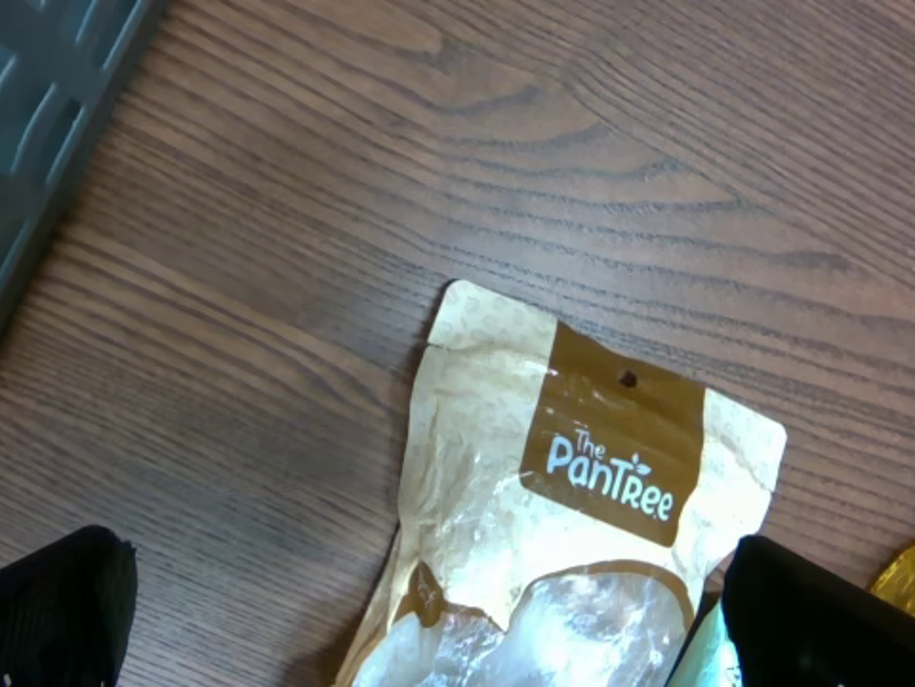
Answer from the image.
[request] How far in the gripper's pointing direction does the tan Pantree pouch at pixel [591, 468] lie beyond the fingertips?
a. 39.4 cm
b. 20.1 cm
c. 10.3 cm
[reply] c
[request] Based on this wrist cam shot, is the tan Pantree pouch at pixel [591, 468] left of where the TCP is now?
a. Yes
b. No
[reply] b
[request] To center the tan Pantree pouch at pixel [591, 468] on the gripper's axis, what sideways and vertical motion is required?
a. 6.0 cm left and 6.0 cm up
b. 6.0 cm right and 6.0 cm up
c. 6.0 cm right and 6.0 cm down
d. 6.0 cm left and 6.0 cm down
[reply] c
